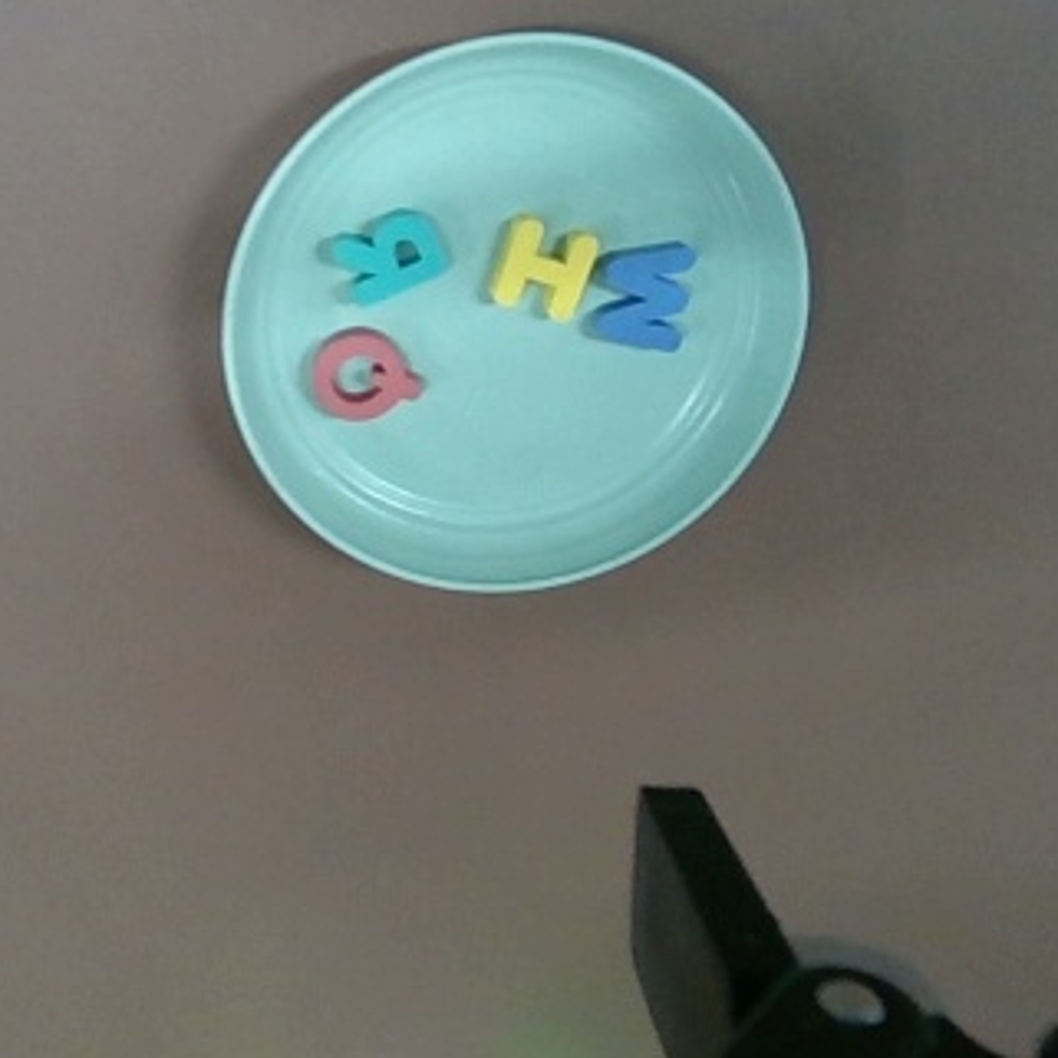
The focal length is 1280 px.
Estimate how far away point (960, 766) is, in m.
0.56
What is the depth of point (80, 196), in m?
0.43
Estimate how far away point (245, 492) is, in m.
0.47
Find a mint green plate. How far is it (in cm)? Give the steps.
Pixel: (555, 449)
Edges: (225, 311), (805, 311)
Apparent size = 805 - 225 = 580 px
Real size: about 19.8 cm
Depth = focal length * real size / apparent size = 1280 * 19.8 / 580 = 43.7 cm
